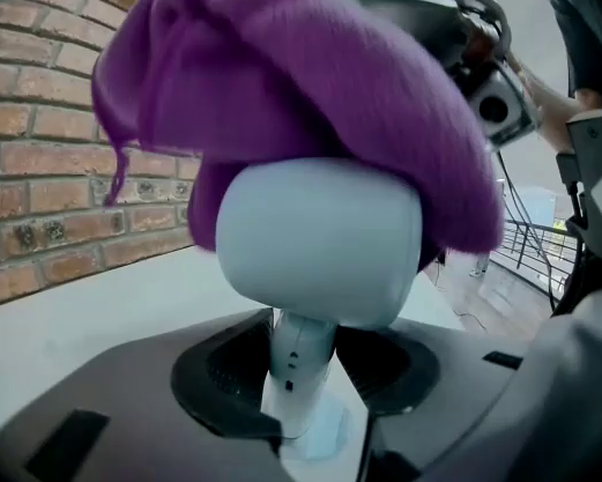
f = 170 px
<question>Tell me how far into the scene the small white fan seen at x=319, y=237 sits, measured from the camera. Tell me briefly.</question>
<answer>Depth: 48 millimeters.</answer>
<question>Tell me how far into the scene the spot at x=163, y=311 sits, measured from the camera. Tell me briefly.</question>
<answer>Depth: 202 millimeters.</answer>
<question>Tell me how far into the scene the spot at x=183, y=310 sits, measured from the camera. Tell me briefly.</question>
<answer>Depth: 216 millimeters.</answer>
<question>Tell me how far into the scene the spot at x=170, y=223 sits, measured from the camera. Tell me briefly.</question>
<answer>Depth: 364 millimeters.</answer>
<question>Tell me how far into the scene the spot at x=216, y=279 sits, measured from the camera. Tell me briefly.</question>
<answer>Depth: 310 millimeters.</answer>
